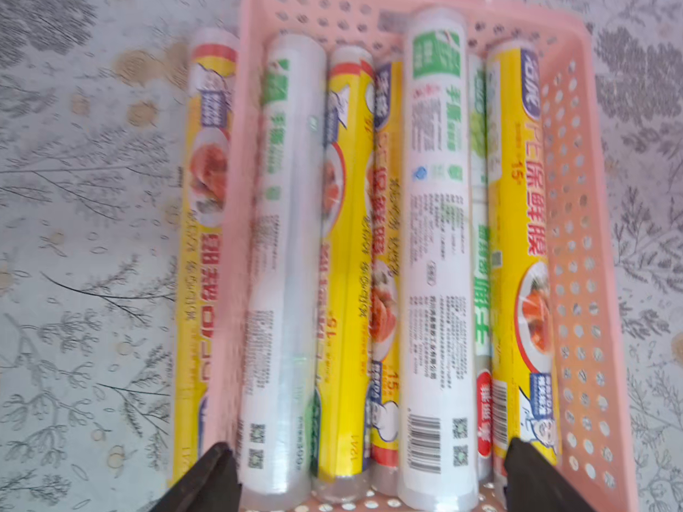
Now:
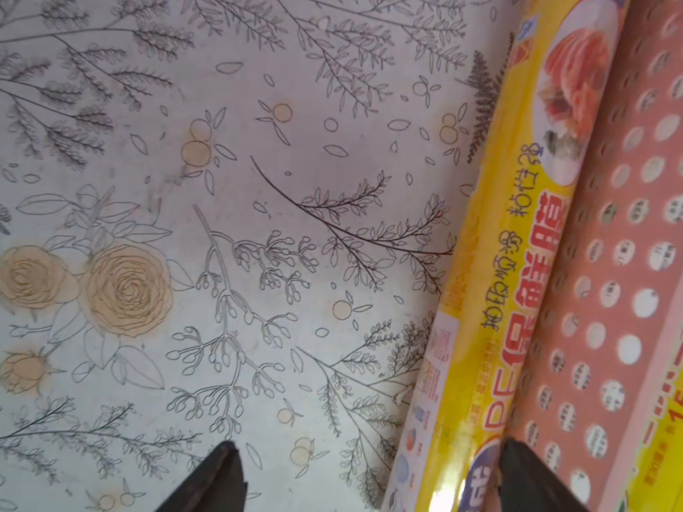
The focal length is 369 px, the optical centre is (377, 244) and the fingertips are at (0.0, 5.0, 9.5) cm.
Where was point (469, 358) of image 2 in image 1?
[183, 341]
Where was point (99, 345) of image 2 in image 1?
out of view
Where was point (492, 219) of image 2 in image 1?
[181, 258]
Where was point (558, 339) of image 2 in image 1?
[236, 312]
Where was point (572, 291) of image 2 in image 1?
[236, 282]
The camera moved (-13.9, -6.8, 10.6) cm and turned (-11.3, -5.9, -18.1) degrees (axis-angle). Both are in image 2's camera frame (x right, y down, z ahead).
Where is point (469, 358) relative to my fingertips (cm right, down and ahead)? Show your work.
Same point in image 1: (183, 341)
Lens distortion: small
Without the rotation = (183, 341) rotated by (11.3, 5.9, 18.1) degrees = (223, 210)
Disparity in x = 223 - 469 = -246 px
Pixels from centre = 223 - 377 = -154 px
Depth = (focal length × move right - pixels from centre × move ahead) / disparity = (369 × (-13.9) - (-154) × 10.6) / (-246) = (-5129.1 - (-1632.4)) / (-246) = -3496.7 / (-246) = 14.2 cm
Right of the camera ≈ 3.5 cm
Down from the camera ≈ 4.1 cm
From the fingertips = (right, down, depth) - fingertips = (3.5, 4.1, 14.2) - (0.0, 5.0, 9.5) = (3.5, -0.9, 4.7) cm
Between the fingers? no
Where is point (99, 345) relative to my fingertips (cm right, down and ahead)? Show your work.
Same point in image 1: out of view, so can't triangulate
Depth by eye ≈ 16.4 cm
Right of the camera ≈ -12.4 cm
Down from the camera ≈ 4.2 cm
From the fingertips = (right, down, depth) - fingertips = (-12.4, 4.2, 16.4) - (0.0, 5.0, 9.5) = (-12.4, -0.8, 6.9) cm
Between the fingers? no
